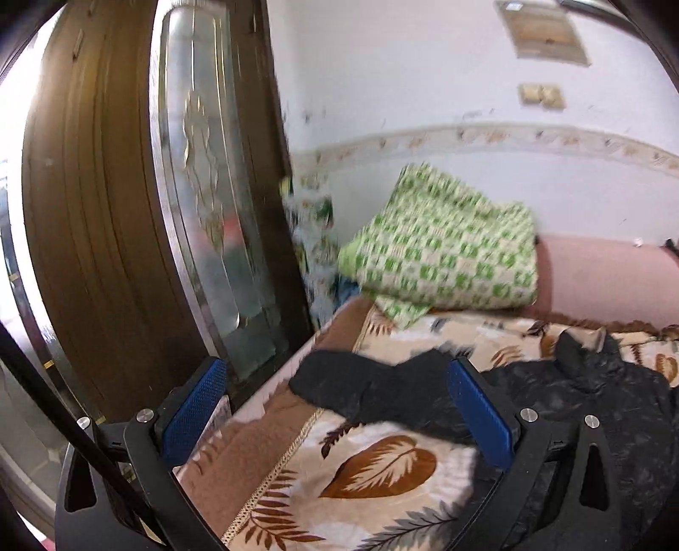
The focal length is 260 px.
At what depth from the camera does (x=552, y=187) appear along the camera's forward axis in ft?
2.035

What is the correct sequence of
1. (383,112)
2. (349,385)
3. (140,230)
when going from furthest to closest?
1. (383,112)
2. (140,230)
3. (349,385)

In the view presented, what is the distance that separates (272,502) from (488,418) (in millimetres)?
365

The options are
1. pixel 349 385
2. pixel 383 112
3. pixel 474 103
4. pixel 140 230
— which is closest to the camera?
pixel 349 385

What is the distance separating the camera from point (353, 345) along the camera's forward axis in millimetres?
622

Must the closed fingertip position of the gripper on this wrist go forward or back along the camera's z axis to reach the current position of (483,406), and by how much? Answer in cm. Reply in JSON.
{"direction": "back", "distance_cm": 5.9}

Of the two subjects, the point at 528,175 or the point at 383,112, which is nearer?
the point at 528,175

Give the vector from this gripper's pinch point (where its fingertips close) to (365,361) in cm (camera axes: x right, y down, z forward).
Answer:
(5.6, 12.5, 38.6)

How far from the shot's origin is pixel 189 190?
66.8 cm

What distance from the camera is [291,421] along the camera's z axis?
1.392ft

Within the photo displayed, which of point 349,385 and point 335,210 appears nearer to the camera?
point 349,385

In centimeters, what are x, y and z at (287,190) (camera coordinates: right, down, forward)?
(-17.9, -32.9, 88.0)

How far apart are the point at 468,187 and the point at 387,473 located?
0.846 m

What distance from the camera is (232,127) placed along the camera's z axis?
2.495ft

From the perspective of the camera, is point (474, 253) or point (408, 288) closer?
point (474, 253)

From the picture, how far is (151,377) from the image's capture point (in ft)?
1.912

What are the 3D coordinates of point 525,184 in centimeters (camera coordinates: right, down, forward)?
(63.8, -33.7, 67.4)

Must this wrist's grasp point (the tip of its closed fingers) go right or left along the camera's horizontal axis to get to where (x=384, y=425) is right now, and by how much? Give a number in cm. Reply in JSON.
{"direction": "right", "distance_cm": 8.1}

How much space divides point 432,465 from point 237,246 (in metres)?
0.841

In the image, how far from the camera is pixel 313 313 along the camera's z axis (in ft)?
3.427

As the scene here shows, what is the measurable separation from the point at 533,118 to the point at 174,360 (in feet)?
4.611

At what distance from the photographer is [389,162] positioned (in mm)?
900

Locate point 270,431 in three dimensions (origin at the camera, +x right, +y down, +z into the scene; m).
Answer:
(-0.120, 0.264, 0.400)

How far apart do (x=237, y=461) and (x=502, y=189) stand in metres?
1.034

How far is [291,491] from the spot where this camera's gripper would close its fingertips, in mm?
316

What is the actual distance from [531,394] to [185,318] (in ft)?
2.919

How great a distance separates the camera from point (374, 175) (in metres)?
0.946
